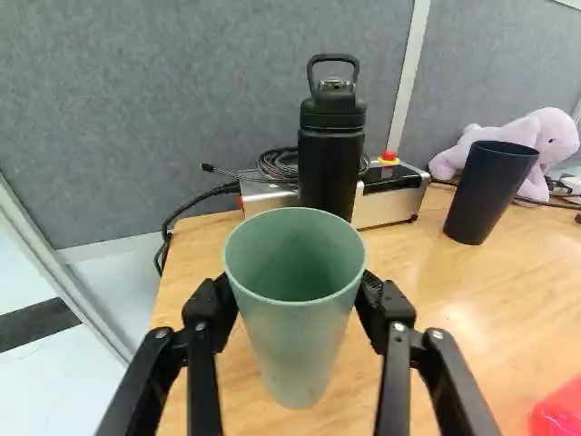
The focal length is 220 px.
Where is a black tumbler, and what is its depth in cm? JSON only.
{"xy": [490, 192], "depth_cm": 33.6}
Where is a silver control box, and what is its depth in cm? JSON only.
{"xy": [386, 206], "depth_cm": 41.3}
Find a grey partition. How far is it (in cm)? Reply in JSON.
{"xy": [182, 108], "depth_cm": 41.5}
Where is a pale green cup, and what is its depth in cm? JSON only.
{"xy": [295, 310], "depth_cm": 9.9}
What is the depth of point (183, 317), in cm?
11.6
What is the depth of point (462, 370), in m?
0.095
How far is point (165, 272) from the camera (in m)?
0.347
